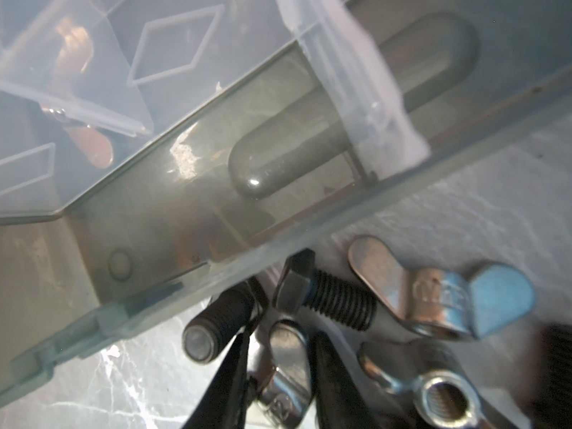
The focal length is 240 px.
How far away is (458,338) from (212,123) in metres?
0.114

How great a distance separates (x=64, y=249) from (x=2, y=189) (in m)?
0.053

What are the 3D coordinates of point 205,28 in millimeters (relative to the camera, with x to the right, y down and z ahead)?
(-24, -51, 68)

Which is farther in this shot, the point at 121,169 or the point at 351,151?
the point at 121,169

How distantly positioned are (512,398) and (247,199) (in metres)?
0.115

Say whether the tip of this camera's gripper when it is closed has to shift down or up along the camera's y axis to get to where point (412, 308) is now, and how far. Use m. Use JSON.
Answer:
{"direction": "up", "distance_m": 0.021}

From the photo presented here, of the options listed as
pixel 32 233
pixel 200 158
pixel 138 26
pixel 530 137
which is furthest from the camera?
pixel 32 233

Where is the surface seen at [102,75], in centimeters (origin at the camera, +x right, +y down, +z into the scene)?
(-5.2, -3.7, 6.6)

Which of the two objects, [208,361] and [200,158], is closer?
[208,361]

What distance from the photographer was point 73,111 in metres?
0.072

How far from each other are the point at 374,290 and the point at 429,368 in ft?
0.089

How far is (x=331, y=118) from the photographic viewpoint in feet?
0.291

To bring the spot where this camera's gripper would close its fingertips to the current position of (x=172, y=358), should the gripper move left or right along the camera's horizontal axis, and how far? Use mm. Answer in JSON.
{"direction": "left", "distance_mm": 52}

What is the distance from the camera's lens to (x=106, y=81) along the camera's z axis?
6.8 centimetres

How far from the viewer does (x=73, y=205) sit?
12.1cm

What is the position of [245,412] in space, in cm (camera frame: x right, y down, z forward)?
(-1.4, 6.4, 8.4)

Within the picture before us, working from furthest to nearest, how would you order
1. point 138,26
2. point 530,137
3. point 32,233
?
point 32,233, point 530,137, point 138,26

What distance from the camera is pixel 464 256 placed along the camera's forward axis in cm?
8.6

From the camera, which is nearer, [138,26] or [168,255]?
[138,26]

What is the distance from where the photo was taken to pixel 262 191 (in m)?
0.100

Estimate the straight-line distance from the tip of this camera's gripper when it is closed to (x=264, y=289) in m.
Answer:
0.021

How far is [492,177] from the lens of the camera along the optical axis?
0.270ft

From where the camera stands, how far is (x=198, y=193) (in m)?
0.107

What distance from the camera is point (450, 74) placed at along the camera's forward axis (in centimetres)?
8.2

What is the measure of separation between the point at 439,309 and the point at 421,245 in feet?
0.079

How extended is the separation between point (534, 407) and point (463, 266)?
0.157 ft

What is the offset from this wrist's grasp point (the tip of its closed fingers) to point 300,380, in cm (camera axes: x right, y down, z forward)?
(0.8, 0.7, -0.9)
